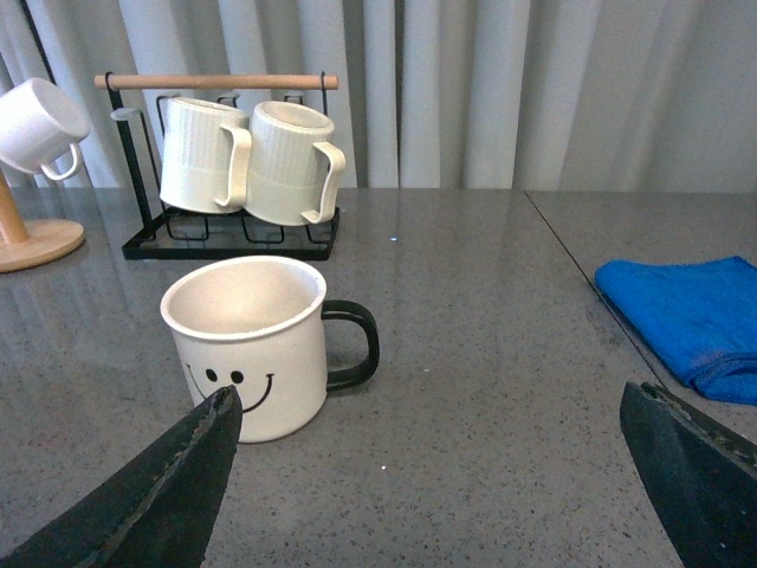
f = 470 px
Given the gripper's current pointing direction, how far ahead of the fingertips is the blue cloth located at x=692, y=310 (cm)?
25.0
Tell me if the small white cup located at x=206, y=144 is further right than the fingers. Return a boolean.
False
How far left or right of the fingertips is the blue cloth (cm)?
right: 25.0
Along the gripper's forward direction, how far do the fingertips have left to the small white cup located at x=206, y=144 (cm)?
36.7
